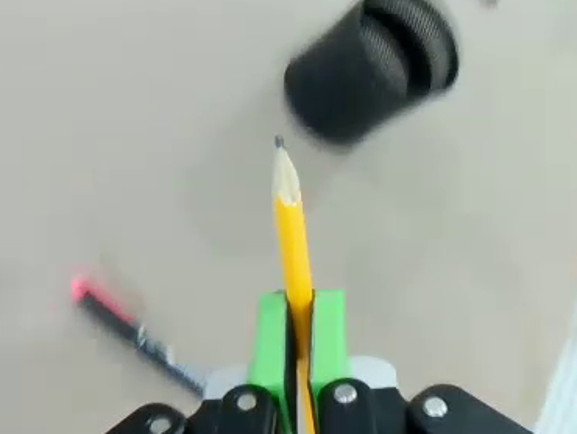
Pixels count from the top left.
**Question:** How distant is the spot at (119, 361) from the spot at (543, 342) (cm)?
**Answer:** About 37.2 cm.

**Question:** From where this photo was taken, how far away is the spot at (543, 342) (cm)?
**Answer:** About 48.0 cm.

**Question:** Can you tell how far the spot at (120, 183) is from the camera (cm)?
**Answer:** About 34.1 cm.

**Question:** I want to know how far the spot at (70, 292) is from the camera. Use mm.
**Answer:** About 314 mm.

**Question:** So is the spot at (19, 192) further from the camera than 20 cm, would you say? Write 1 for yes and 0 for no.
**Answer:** 1

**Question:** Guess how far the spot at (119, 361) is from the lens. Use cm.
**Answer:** About 31.9 cm.

